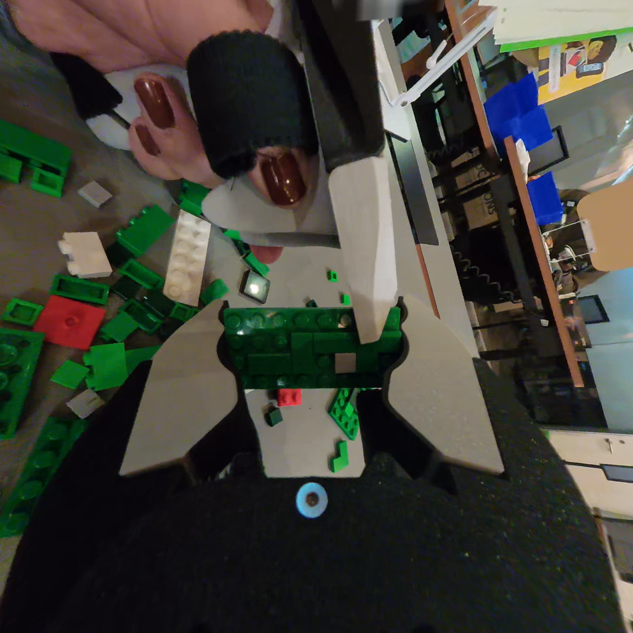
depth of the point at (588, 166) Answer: 2.65 metres
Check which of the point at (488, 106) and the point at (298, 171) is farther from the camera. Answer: The point at (488, 106)
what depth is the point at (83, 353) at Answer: 0.10 metres
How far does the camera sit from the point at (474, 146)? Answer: 1.46 metres
